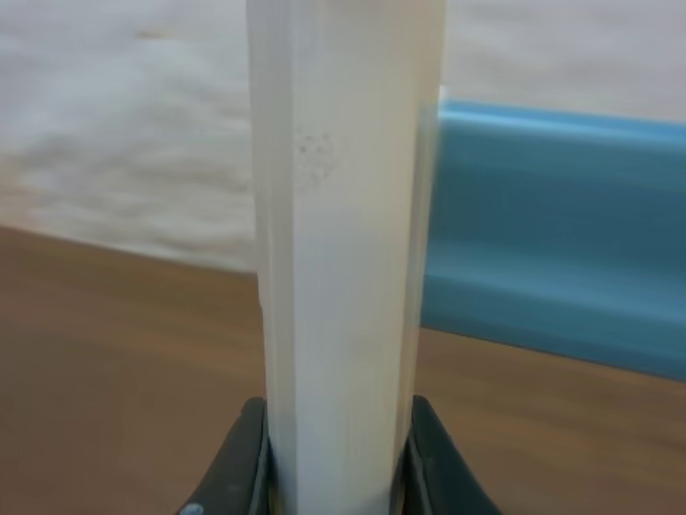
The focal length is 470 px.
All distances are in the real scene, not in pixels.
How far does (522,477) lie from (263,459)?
32.6cm

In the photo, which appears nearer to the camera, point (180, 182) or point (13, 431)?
point (13, 431)

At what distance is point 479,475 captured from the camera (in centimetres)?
34.2

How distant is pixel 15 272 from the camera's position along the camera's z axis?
0.546m

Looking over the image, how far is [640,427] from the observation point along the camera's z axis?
15.15 inches

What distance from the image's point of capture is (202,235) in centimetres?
51.5

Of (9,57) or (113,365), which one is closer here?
(113,365)

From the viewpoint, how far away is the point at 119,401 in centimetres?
38.9

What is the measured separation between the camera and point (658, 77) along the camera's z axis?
0.355 metres

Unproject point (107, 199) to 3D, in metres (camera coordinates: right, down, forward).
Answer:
(-0.267, -0.066, 0.525)

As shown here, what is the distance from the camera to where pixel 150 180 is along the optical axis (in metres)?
0.500

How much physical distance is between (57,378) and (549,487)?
41.2 centimetres

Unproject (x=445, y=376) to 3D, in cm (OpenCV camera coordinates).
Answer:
(9.3, 10.8, 42.6)

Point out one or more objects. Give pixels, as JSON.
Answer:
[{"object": "pipette", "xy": [340, 215]}]

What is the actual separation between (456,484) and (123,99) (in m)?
0.500

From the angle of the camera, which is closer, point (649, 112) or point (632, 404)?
point (649, 112)

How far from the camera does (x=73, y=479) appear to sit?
0.327m
